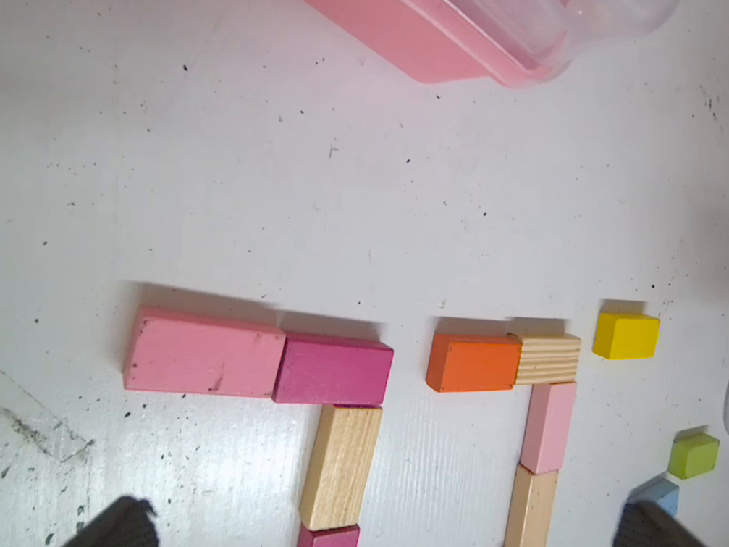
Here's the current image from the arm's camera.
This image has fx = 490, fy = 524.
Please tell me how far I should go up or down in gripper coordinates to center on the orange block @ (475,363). Down 9.6 centimeters
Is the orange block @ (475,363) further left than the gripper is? No
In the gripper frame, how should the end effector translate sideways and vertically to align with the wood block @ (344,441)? Left 2.2 centimeters, down 10.3 centimeters
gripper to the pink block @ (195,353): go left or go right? Left
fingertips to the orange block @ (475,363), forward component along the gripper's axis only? About 16.3 centimeters
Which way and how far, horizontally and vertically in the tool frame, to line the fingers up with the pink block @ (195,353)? Left 7.9 centimeters, down 3.8 centimeters
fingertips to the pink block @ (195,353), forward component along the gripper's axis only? About 9.7 centimeters
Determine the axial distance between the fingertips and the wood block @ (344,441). About 11.5 centimeters
